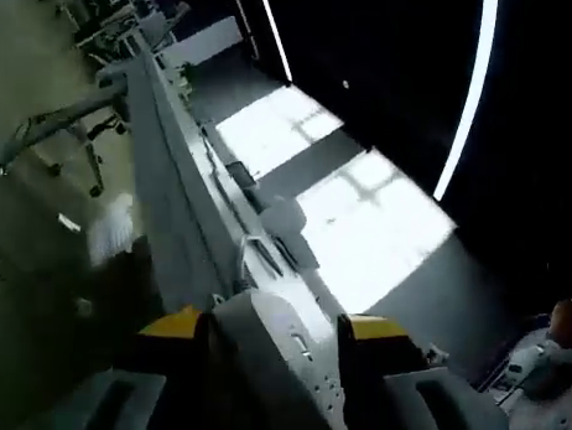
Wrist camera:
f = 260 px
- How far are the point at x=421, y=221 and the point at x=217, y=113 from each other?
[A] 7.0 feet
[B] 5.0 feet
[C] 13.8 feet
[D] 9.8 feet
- C
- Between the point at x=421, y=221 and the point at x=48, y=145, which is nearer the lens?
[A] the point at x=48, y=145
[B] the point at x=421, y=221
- A
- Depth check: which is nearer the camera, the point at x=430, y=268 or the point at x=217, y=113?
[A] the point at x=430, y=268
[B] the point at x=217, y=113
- A
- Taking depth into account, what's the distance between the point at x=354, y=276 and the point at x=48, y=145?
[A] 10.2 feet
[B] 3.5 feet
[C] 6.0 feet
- A
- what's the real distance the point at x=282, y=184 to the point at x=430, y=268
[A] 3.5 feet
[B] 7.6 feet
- B
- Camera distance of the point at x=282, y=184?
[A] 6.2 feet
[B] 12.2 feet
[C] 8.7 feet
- B
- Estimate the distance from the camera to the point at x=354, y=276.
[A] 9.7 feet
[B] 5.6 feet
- A
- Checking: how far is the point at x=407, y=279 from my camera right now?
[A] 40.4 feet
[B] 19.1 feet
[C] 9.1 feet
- C
